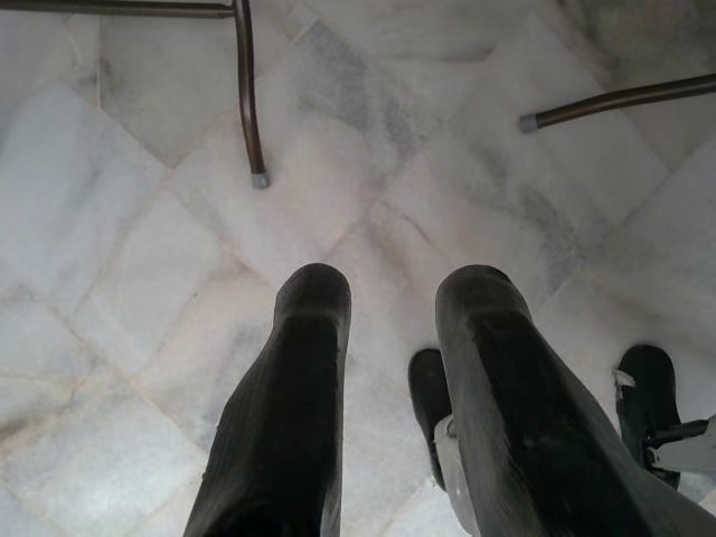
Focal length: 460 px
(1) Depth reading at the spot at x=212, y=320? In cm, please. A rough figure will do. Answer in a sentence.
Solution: I'd estimate 65 centimetres.
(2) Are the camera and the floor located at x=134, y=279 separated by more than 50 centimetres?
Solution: yes
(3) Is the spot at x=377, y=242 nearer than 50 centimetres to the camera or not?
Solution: no
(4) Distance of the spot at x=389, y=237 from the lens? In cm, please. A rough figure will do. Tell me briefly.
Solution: Estimated at 65 centimetres.
